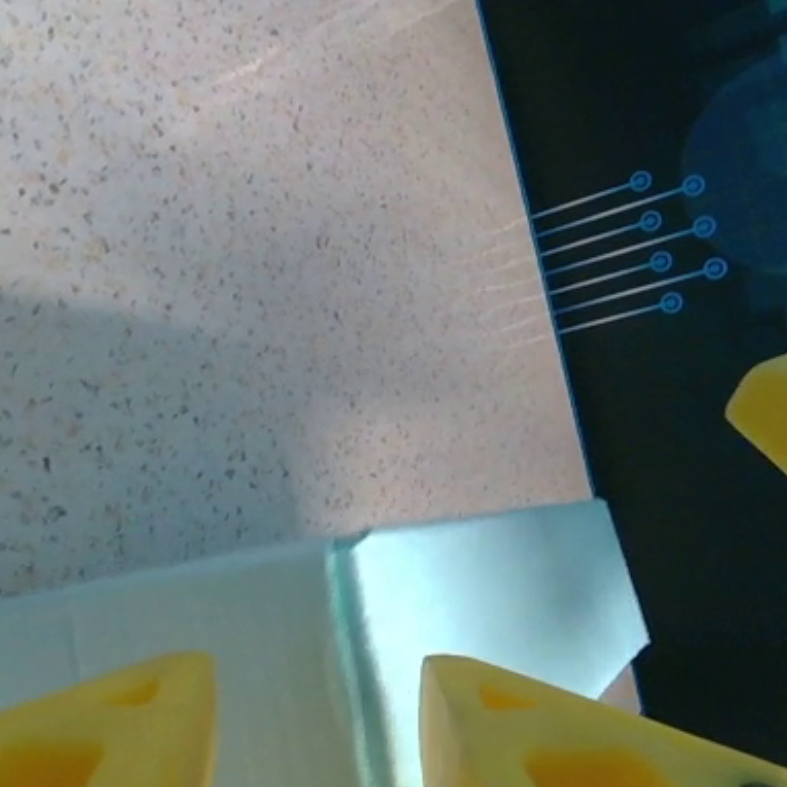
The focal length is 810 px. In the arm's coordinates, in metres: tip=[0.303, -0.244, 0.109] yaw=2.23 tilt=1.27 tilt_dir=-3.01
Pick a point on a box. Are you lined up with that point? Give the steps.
Box: pixel (266, 649)
Spot straight below the gripper: (304, 696)
Offset right in the image ≈ 0.001 m
Offset up in the image ≈ 0.007 m
Image right, in the arm's axes = (cos(yaw), sin(yaw)) = (cos(2.23), sin(2.23)) = (-0.612, 0.790)
Image up, in the arm's axes = (-sin(yaw), cos(yaw)) = (-0.790, -0.612)
Move = offset right × image right + offset up × image up = 0.001 × (-0.612, 0.790) + 0.007 × (-0.790, -0.612) = (-0.006, -0.003) m
New position = tip + move = (0.303, -0.244) + (-0.006, -0.003) = (0.297, -0.247) m
Distance to move = √((-0.006)² + (-0.003)²) = 0.007 m
Lined up (within 0.02 m)? 0.007 < 0.02, so yes
